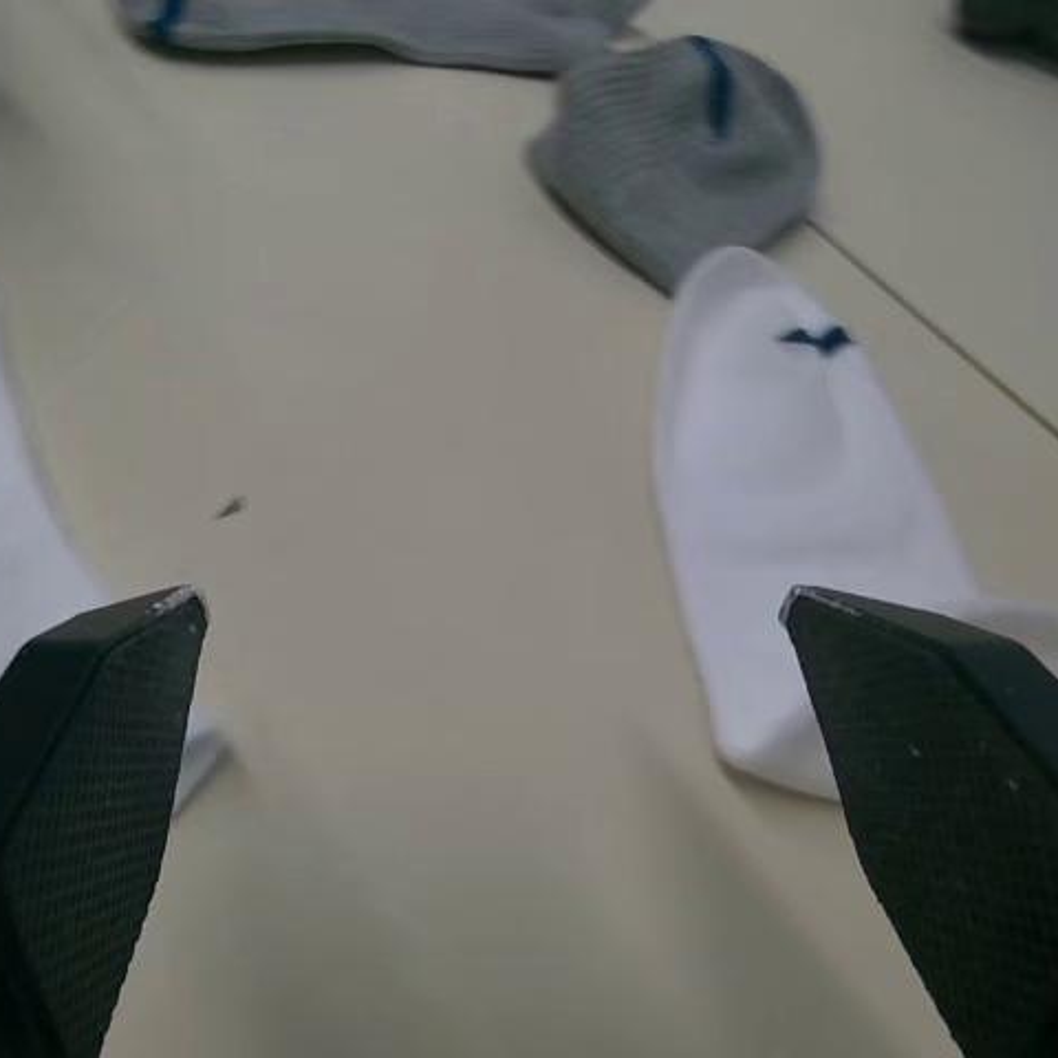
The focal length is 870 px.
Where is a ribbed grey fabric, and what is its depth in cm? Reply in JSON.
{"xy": [679, 148], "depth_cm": 27.2}
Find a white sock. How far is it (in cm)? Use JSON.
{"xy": [792, 483], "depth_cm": 21.1}
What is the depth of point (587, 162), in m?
0.270
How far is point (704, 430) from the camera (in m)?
0.223
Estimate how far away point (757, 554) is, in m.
0.200
